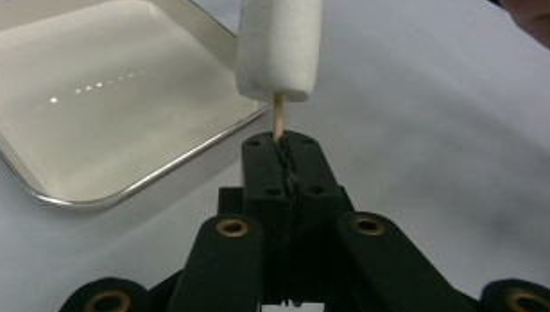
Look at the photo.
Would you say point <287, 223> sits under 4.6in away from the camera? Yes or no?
Yes

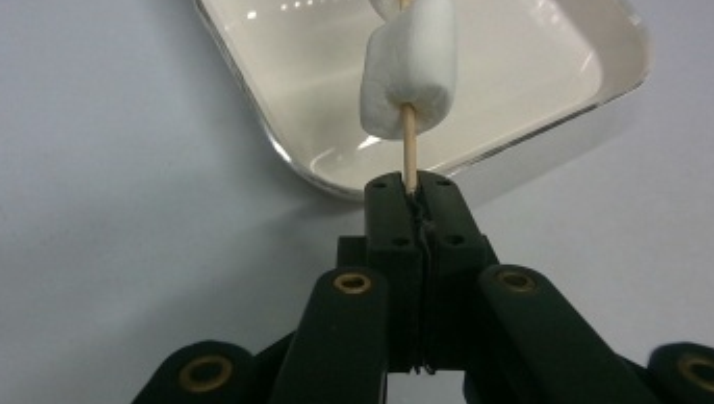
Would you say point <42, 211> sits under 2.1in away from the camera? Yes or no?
No

